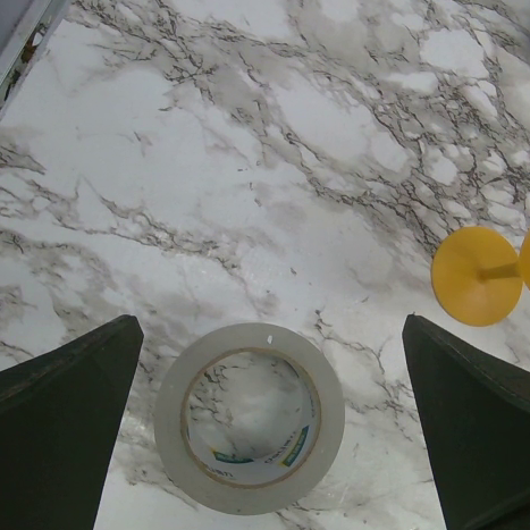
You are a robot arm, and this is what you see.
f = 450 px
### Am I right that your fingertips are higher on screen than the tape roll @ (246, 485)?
yes

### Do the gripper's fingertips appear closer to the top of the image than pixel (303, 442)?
yes

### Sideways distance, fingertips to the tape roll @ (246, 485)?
left 19 mm

